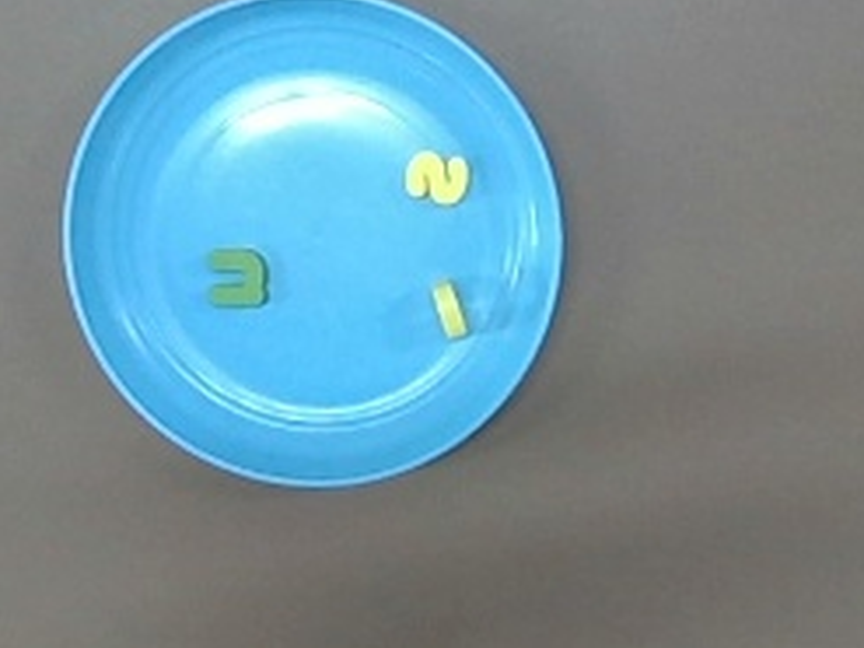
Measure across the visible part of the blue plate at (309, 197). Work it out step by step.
Physical size ≈ 19.7 cm
Edges: (64, 238), (561, 238)
Size in pixels = 561 - 64 = 497 px
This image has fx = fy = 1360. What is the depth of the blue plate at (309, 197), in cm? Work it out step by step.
Depth = focal length × physical size / size in pixels = 1360 × 19.7 / 497 = 53.9 cm
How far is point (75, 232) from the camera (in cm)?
53.7
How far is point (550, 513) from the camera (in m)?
0.58
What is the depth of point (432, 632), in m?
0.58
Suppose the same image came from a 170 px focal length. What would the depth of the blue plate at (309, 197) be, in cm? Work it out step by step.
Depth = focal length × physical size / size in pixels = 170 × 19.7 / 497 = 6.7 cm
